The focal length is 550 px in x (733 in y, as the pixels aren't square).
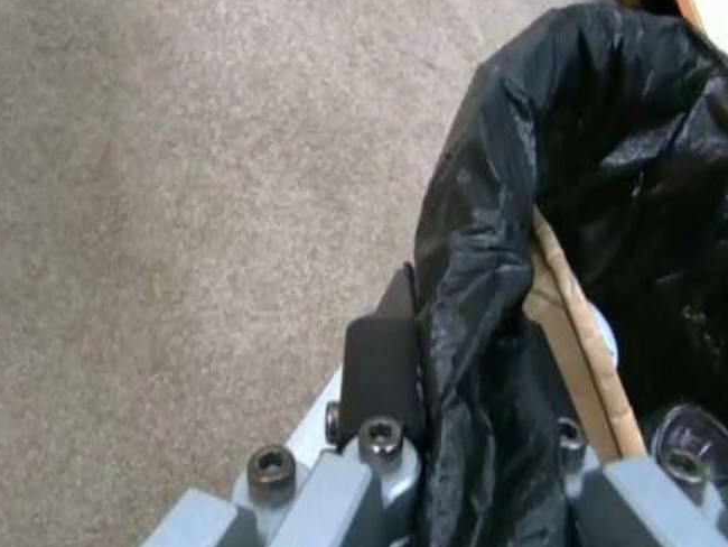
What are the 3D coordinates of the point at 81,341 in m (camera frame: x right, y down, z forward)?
(-0.175, 0.032, 0.345)

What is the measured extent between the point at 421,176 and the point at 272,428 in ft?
0.92

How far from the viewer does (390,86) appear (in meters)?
0.60

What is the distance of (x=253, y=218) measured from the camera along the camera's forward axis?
17.60 inches

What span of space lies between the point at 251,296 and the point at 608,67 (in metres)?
0.32

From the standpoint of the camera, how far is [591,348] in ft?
0.46

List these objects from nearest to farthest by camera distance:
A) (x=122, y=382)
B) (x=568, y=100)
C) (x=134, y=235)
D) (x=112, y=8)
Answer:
(x=568, y=100) < (x=122, y=382) < (x=134, y=235) < (x=112, y=8)

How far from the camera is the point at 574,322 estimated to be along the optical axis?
144 mm

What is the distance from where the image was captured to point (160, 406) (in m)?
0.36

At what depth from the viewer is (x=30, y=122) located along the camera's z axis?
37.1 cm

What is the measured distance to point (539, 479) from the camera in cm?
7.9

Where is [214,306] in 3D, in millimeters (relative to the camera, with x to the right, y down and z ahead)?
(-108, 19, 403)

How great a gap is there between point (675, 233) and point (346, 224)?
1.133ft

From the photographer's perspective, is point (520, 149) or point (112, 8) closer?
point (520, 149)

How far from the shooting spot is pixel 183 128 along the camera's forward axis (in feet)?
1.43

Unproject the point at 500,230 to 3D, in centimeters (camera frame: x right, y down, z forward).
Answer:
(2.4, -0.6, 9.7)

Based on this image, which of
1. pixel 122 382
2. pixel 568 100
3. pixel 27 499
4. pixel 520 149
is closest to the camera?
pixel 520 149

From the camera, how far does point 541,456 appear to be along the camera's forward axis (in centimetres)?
8.1

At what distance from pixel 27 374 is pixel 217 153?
18.8 cm

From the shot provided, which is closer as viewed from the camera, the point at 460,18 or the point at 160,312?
the point at 160,312

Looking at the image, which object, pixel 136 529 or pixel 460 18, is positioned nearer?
pixel 136 529

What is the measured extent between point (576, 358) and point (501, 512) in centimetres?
7.4

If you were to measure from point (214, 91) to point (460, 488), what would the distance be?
0.43 meters
